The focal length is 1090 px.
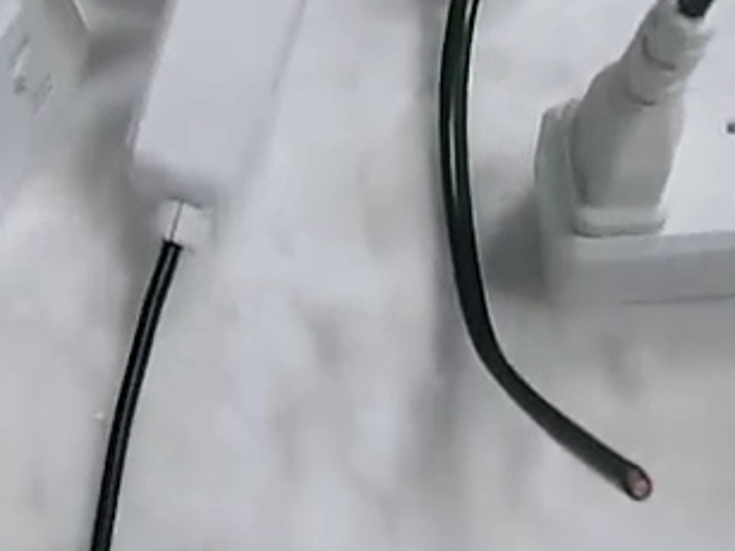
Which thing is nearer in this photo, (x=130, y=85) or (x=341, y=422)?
(x=341, y=422)

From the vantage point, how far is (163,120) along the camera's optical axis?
0.165 meters

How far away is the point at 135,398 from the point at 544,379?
6.2cm

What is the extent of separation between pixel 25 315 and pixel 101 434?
0.084 feet

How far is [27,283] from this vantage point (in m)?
0.177

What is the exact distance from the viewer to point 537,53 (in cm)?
19.1

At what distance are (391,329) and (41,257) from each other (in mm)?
60

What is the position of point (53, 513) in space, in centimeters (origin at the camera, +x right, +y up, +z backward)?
(-4.8, -3.6, -16.0)

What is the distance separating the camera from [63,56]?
0.627ft

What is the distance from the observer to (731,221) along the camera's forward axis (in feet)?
0.530

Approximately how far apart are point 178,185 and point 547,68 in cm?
6.6

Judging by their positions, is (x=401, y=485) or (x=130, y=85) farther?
(x=130, y=85)

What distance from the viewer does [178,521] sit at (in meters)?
0.158

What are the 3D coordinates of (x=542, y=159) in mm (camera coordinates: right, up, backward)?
(26, 18, -173)

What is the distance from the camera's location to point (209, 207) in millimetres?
171

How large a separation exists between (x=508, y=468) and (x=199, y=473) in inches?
1.81

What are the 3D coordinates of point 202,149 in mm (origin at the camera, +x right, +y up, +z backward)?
(-25, 19, -167)

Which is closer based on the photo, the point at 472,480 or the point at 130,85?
the point at 472,480

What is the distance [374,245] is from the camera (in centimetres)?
17.7

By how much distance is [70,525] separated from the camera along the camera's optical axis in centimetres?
15.9
